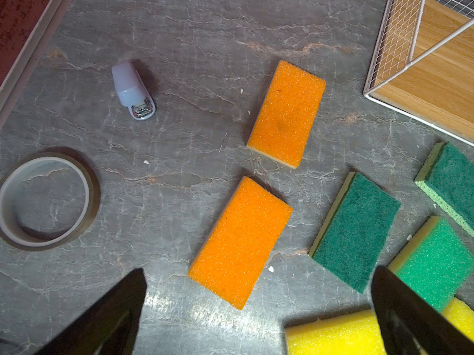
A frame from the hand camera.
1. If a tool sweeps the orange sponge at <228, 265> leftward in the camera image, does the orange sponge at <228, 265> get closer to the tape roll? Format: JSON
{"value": "yes"}
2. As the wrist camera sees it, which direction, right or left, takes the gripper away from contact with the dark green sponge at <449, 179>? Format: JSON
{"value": "left"}
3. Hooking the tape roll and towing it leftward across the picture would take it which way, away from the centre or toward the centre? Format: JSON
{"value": "away from the centre"}
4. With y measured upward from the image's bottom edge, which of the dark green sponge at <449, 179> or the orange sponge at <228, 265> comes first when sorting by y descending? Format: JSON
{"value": "the dark green sponge"}
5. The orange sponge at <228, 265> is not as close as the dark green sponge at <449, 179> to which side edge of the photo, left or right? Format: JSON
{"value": "right"}
